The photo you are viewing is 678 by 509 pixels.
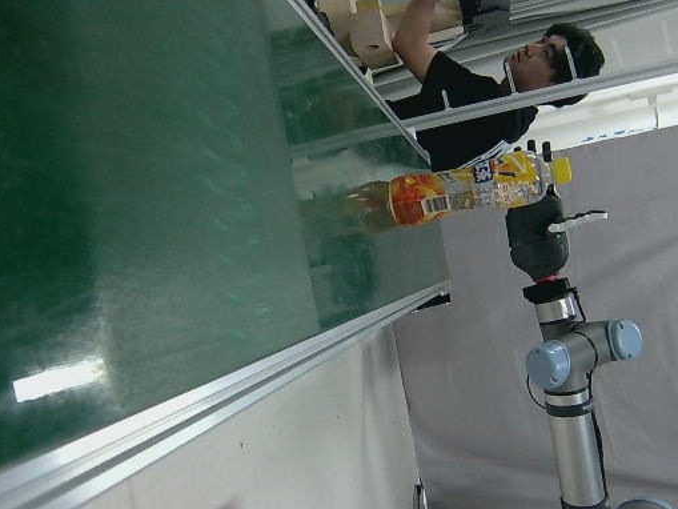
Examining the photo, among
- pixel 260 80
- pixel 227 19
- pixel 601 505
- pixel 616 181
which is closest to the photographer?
pixel 227 19

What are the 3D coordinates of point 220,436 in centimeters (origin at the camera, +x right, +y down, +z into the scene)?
(-12.9, 19.8, 67.1)

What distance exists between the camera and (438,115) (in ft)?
5.224

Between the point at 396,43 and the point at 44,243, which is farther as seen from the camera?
the point at 396,43

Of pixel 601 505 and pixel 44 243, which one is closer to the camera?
pixel 44 243

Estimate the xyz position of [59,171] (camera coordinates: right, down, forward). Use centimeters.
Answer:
(-8.8, -2.6, 19.7)

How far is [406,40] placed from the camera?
1858 mm

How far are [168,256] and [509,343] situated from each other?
142.2 cm

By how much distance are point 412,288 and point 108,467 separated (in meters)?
0.668

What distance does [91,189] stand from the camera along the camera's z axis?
211 millimetres

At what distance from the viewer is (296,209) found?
41.5cm

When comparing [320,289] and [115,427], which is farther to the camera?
[320,289]

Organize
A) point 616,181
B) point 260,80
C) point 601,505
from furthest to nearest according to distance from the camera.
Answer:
point 616,181
point 601,505
point 260,80

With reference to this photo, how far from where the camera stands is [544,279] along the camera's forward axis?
1.208 meters

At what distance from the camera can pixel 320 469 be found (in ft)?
3.072

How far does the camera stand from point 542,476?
1.524m

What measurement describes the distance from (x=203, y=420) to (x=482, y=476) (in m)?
1.467

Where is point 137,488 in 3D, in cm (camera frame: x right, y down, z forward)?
(-17.0, 19.8, 52.3)

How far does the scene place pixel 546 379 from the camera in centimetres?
103.7

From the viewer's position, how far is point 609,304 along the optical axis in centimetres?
148.8

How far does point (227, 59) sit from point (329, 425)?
30.42 inches

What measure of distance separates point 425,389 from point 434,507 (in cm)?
30.5

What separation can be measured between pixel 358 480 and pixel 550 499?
0.666 m
